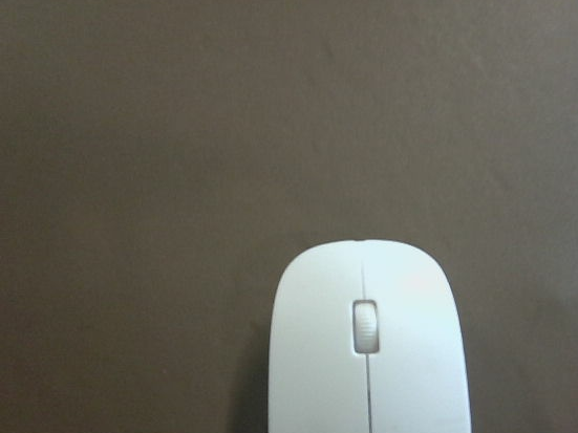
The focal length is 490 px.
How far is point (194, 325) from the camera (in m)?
0.18
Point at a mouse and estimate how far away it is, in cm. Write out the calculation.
Pixel: (369, 414)
Opposite edges: (269, 369), (465, 369)
Span in the image = 465 - 269 = 196 px
Actual span ≈ 4.7 cm
Distance from the camera = focal length * actual span / span in the image = 490 * 4.7 / 196 = 11.8 cm
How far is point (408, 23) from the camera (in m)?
0.20
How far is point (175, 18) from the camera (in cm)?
19.6
